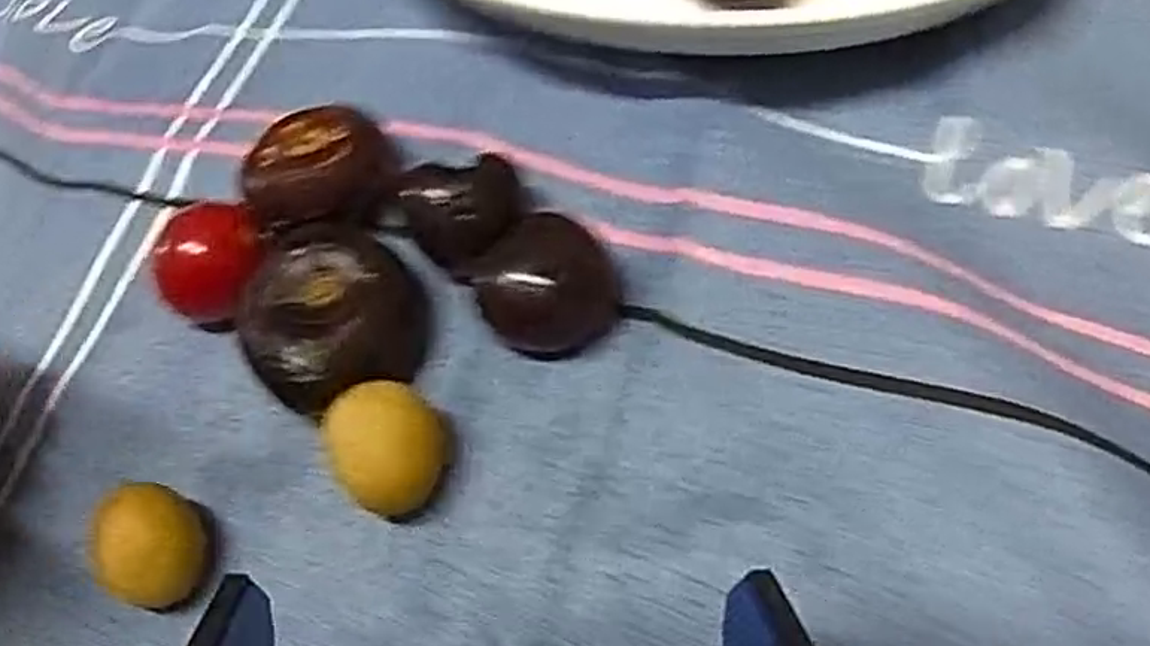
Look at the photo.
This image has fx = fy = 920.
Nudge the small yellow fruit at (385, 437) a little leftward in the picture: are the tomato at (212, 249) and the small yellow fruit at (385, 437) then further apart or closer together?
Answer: closer together
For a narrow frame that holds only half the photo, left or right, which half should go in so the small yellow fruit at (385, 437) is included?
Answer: left
